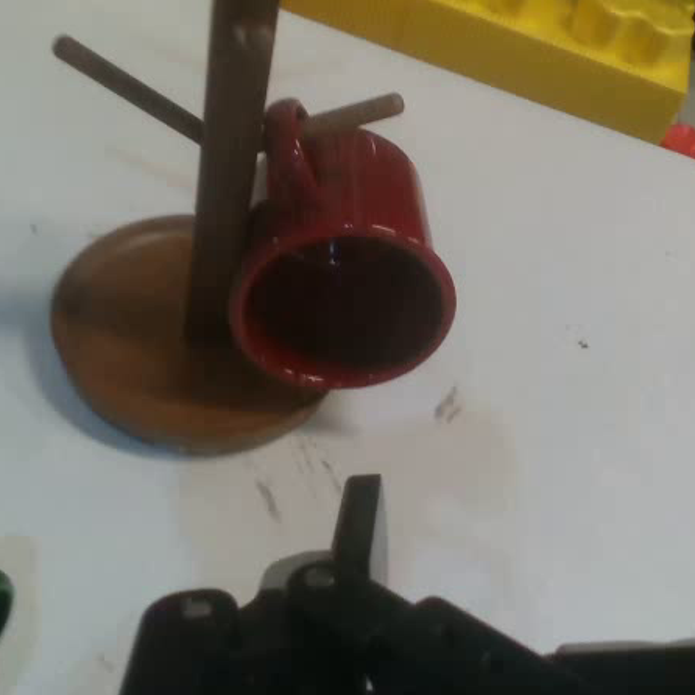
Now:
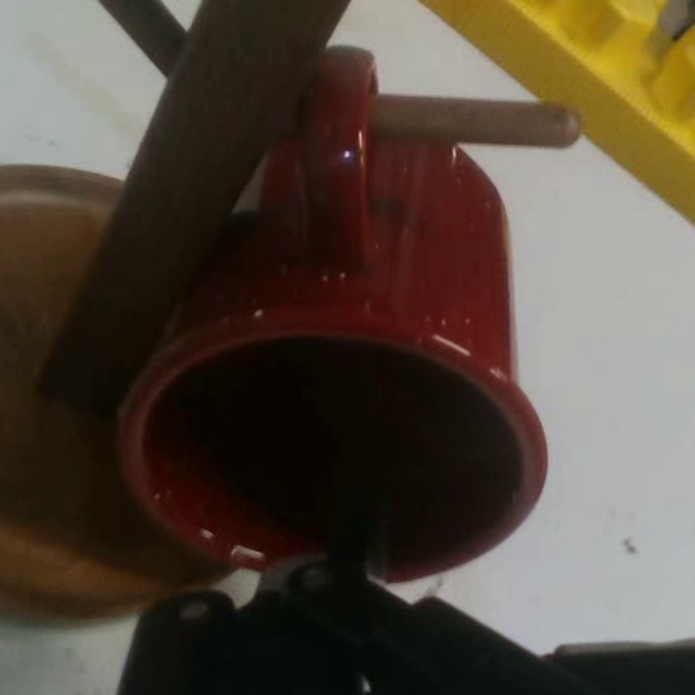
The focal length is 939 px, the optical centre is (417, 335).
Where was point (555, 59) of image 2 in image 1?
[487, 32]
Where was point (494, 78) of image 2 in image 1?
[421, 70]
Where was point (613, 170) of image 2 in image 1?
[526, 107]
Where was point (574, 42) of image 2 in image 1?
[498, 14]
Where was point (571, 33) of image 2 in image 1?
[493, 7]
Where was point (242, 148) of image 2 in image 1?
[244, 166]
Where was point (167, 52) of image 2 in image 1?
[196, 132]
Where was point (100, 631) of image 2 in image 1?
[257, 453]
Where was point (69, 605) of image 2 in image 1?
[236, 437]
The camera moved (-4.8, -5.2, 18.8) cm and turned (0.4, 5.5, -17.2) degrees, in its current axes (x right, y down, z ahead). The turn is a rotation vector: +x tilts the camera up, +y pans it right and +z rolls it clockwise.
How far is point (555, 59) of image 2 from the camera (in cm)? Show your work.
In image 1: (487, 32)
Lens distortion: small
With the camera's turn undone = (487, 32) rotated by (-0.4, -5.5, 17.2) degrees = (483, 62)
Parallax in x = 483 - 555 = -72 px
Pixels from centre = 483 - 417 = 66 px
Depth = (focal length * move right - pixels from centre * move ahead) / parallax = (939 * (-4.8) - 66 * 18.8) / (-72) = (-4507.2 - 1240.8) / (-72) = -5748 / (-72) = 79.8 cm
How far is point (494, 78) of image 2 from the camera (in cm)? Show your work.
In image 1: (421, 70)
Lens distortion: small
With the camera's turn undone = (421, 70) rotated by (-0.4, -5.5, 17.2) degrees = (409, 77)
Parallax in x = 409 - 494 = -85 px
Pixels from centre = 409 - 417 = -8 px
Depth = (focal length * move right - pixels from centre * move ahead) / parallax = (939 * (-4.8) - (-8) * 18.8) / (-85) = (-4507.2 - (-150.4)) / (-85) = -4356.8 / (-85) = 51.3 cm
